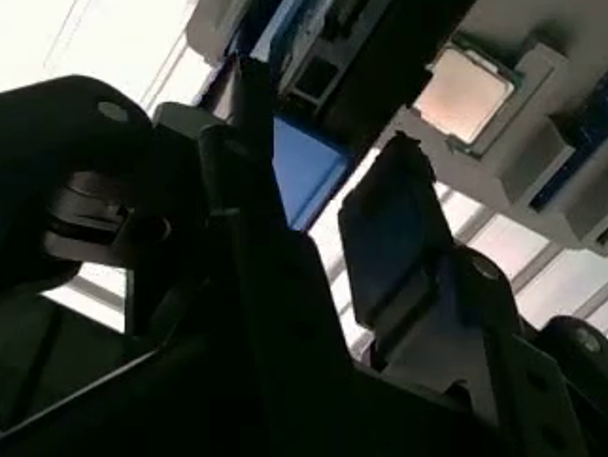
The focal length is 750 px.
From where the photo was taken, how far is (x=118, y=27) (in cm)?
30.1

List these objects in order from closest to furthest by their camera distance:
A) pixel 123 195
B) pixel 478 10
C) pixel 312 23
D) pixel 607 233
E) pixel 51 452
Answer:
pixel 51 452 < pixel 123 195 < pixel 312 23 < pixel 478 10 < pixel 607 233

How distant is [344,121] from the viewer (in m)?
0.151

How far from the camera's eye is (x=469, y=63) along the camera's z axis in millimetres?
292

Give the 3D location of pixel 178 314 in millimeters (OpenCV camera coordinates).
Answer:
(-16, 11, 98)

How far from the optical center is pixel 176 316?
98 millimetres

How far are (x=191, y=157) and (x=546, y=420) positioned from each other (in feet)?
0.198

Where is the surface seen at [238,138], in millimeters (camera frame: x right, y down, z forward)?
(-10, -14, 118)

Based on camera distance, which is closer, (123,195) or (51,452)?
(51,452)

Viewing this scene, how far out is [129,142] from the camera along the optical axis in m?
0.104

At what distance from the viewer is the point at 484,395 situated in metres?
0.093

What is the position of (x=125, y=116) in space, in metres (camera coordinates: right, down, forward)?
(-0.026, -0.016, 0.106)

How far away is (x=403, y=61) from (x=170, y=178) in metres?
0.059

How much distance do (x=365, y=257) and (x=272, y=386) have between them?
0.067 m

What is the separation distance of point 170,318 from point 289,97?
64 mm

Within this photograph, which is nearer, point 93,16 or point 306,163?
point 306,163

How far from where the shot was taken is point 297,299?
8.6cm

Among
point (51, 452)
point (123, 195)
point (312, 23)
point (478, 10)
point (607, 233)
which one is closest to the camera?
point (51, 452)

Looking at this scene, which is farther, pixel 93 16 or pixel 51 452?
pixel 93 16

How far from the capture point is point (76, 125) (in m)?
0.099

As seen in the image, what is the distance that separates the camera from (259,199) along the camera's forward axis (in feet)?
0.343

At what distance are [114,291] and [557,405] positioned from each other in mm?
315

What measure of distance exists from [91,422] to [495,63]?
256 mm
